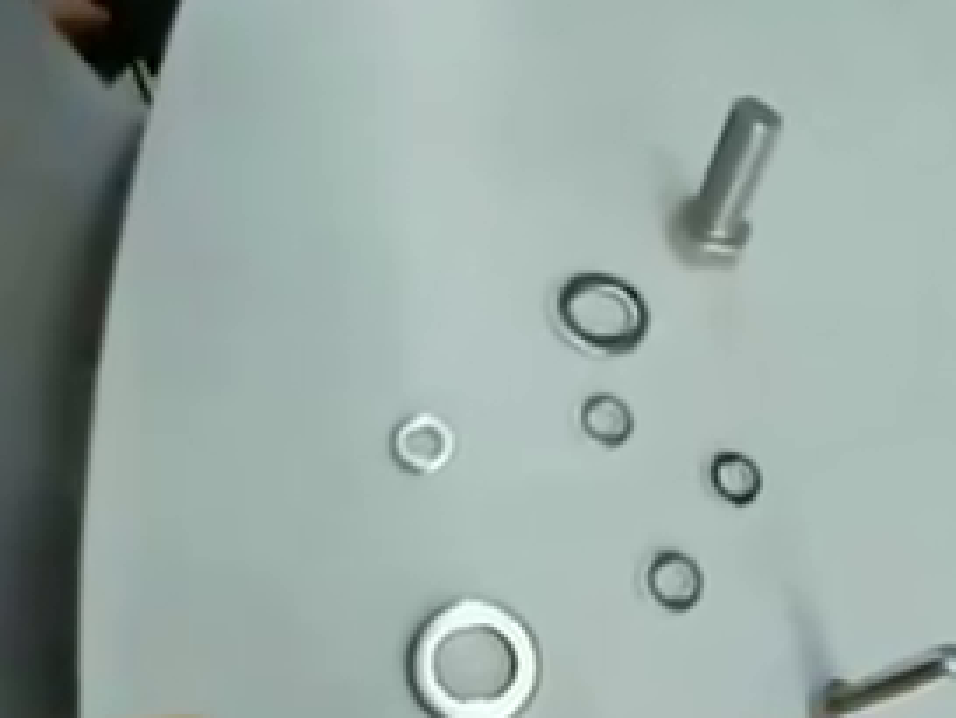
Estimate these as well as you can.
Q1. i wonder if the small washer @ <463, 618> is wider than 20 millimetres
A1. Yes

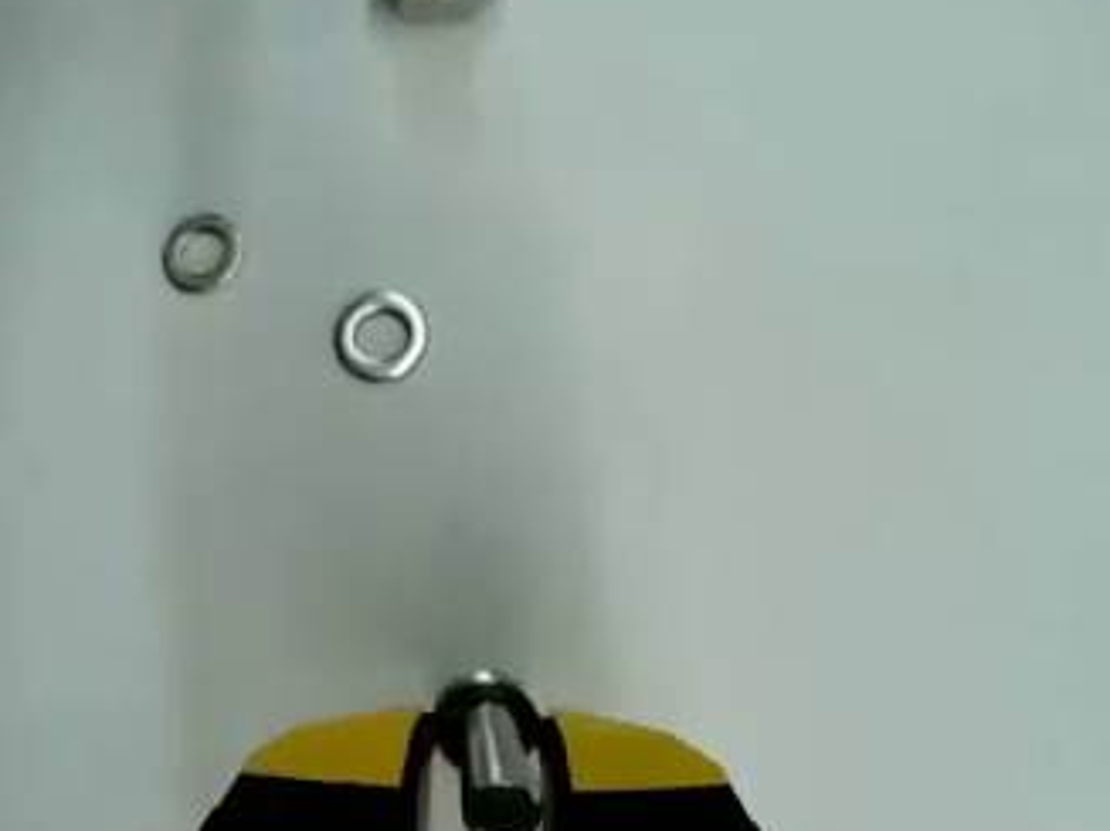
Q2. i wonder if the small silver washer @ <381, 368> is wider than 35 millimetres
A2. No

